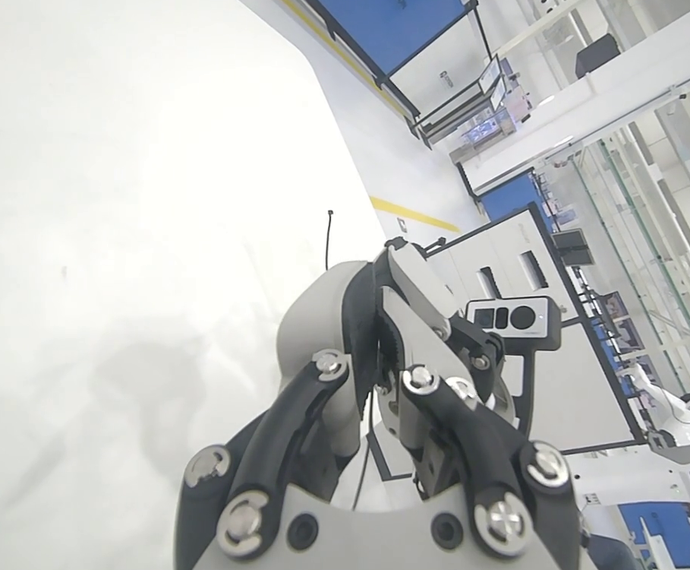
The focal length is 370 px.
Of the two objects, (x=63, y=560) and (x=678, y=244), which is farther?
(x=678, y=244)

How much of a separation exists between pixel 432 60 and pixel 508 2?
1901mm

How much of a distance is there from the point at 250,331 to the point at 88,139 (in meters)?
0.17

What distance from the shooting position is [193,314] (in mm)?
241

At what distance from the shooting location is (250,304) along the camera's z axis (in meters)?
0.28

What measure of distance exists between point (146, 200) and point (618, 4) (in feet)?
17.46

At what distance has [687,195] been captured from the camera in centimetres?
344.5

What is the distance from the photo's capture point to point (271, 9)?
1.89m

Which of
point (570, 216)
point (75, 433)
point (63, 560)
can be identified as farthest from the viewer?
point (570, 216)

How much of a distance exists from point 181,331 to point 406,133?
328.6cm

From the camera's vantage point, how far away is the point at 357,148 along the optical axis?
6.844 ft

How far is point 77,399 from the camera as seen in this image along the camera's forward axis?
0.18 m

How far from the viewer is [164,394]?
0.677 feet

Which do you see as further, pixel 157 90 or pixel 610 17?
pixel 610 17

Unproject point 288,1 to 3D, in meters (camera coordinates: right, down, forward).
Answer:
(-0.335, -1.729, 2.125)

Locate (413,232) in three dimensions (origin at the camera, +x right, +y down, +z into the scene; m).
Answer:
(0.459, -0.348, 2.223)

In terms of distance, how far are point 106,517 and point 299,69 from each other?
1.900ft

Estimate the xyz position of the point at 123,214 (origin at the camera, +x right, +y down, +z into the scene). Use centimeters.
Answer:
(-14.2, -4.5, 23.4)

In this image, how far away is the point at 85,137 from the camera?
237 millimetres

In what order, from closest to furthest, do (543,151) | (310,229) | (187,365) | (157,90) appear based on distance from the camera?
(187,365), (157,90), (310,229), (543,151)

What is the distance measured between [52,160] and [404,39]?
3.11 meters

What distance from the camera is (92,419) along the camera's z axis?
0.580ft

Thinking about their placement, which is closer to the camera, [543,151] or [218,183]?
[218,183]
